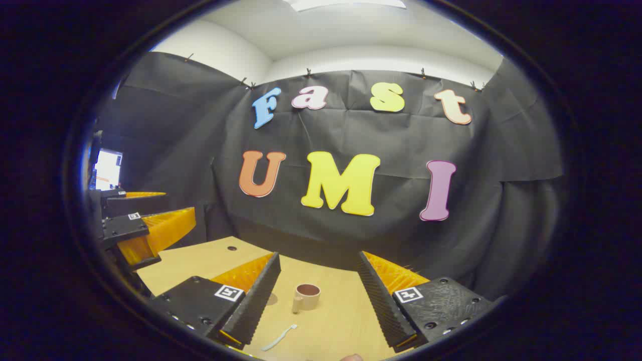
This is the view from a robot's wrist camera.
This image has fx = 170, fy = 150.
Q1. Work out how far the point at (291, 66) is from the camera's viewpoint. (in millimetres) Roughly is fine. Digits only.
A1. 1114

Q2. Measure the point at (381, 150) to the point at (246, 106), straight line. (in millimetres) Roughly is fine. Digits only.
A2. 1066

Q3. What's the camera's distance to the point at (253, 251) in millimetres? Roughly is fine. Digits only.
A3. 725

